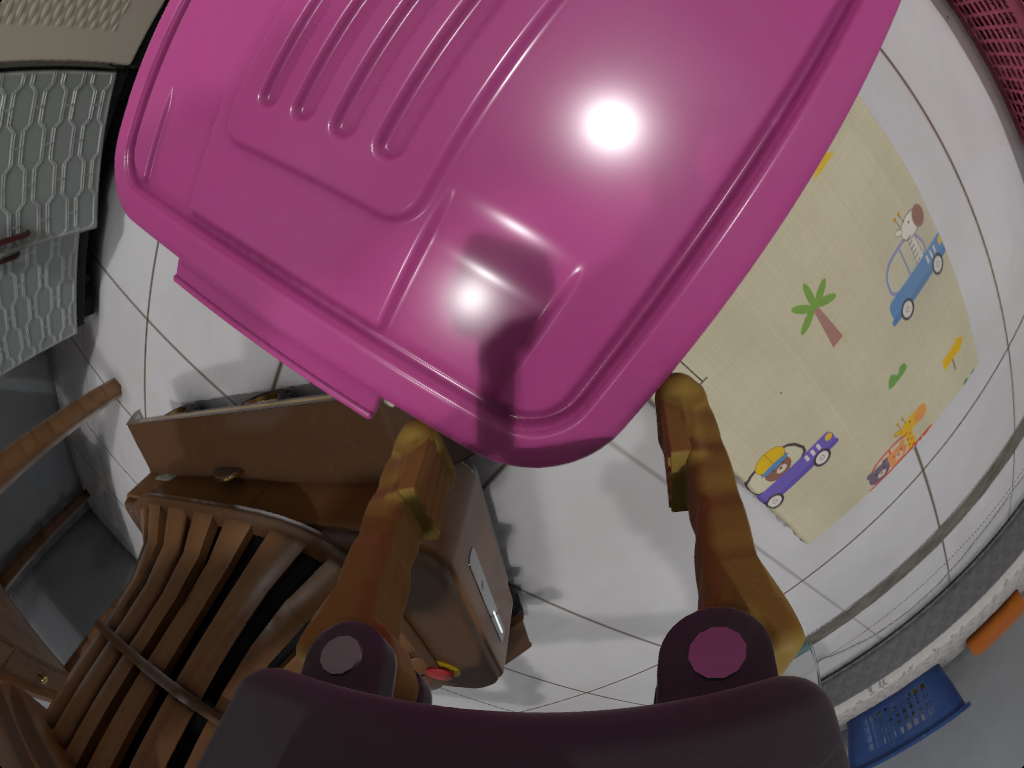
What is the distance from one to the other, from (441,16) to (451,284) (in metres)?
0.084

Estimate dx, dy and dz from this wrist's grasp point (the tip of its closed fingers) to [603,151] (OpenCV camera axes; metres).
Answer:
(0.012, -0.080, -0.046)

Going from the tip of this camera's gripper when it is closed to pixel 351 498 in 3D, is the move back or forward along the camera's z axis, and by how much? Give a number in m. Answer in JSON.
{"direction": "forward", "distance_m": 0.163}

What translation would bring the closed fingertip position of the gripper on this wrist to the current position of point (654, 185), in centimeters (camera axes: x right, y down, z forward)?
(2.6, -7.2, -4.4)

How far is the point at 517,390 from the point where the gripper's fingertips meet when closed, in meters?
0.023

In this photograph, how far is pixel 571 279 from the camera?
0.105 m

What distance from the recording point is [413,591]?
0.271m

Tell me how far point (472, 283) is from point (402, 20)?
3.51 inches

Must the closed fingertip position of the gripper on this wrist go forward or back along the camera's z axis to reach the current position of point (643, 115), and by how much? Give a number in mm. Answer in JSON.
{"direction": "back", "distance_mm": 52}

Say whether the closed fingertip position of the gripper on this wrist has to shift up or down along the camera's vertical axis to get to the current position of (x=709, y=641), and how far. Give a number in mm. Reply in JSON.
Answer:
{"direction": "down", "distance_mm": 20}

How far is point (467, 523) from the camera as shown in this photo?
1.045 ft

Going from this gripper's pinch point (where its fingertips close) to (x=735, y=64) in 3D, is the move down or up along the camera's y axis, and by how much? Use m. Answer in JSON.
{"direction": "up", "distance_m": 0.109}

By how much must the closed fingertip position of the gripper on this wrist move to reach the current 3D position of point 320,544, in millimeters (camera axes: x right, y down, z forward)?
(-159, 105, 117)

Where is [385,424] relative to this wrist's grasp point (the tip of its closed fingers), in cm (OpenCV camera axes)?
(-11.1, 1.4, 15.2)

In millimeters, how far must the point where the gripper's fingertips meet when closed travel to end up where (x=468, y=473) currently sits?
236

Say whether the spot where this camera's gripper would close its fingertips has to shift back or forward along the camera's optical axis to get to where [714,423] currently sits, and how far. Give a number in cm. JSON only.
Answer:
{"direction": "back", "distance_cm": 3.7}

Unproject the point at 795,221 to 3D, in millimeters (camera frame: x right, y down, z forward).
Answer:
(234, -134, 238)

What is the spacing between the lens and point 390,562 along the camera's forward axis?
8.5cm

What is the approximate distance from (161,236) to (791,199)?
23.4 cm

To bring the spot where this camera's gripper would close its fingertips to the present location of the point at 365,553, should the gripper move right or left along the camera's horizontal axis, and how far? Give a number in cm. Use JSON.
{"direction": "left", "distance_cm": 4.9}
